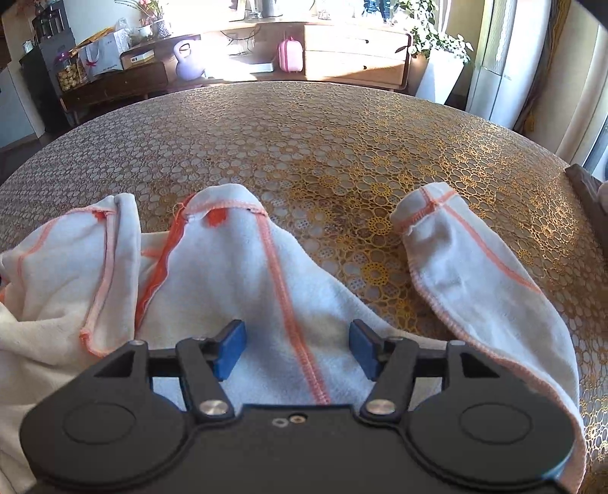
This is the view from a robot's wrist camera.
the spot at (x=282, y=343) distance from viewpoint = 16.4 centimetres
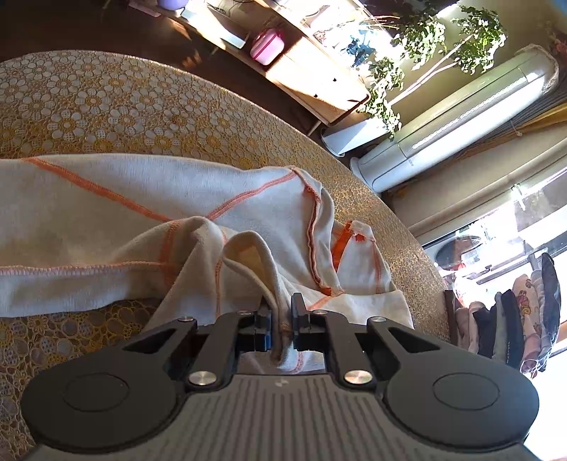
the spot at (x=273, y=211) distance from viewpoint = 29.9 centimetres
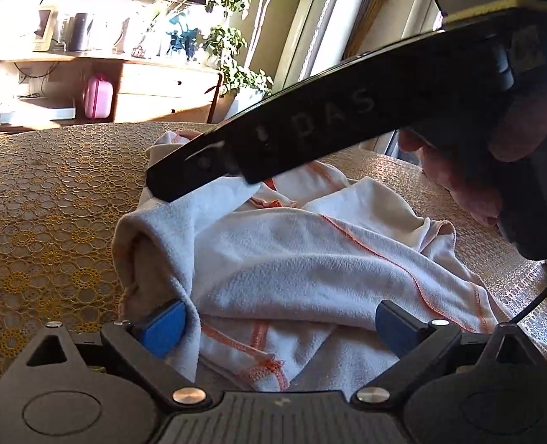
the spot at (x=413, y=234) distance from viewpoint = 31.9 centimetres
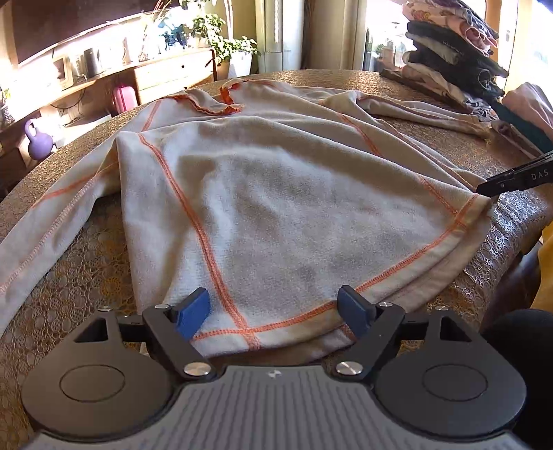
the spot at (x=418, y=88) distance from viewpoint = 59.5 centimetres
